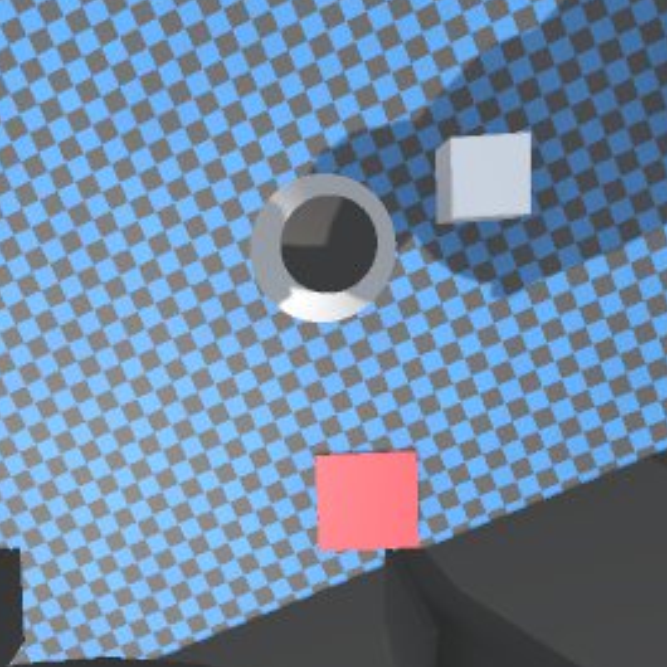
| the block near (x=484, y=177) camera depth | 32.7 cm |
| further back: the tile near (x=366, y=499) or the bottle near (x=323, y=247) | the tile |
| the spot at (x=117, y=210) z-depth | 35.0 cm |
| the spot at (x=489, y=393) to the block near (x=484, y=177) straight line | 10.5 cm |
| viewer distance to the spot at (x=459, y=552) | 116.2 cm |
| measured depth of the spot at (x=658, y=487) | 112.1 cm |
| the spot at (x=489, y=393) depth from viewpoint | 36.9 cm |
